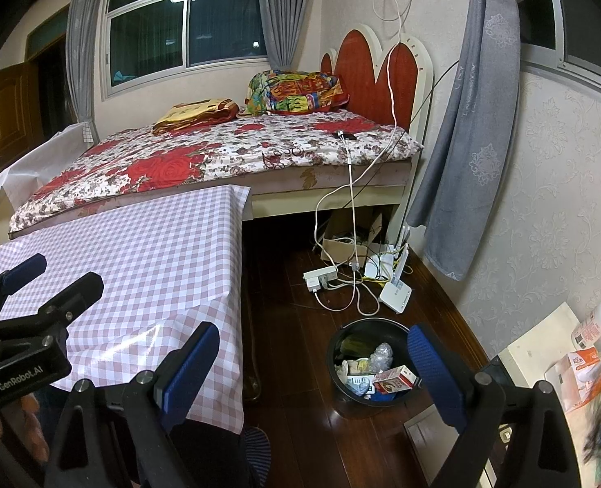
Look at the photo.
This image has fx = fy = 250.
From where the picture was taken, the bench seen at (146, 260) is about 486 mm away.
Of the floral bed seen at (212, 153) and the power strip seen at (319, 279), the one nearer the lens is the floral bed.
Of the pair the dark wood floor seen at (293, 308) and the red-and-white carton seen at (394, 380), the one farther out is the dark wood floor.
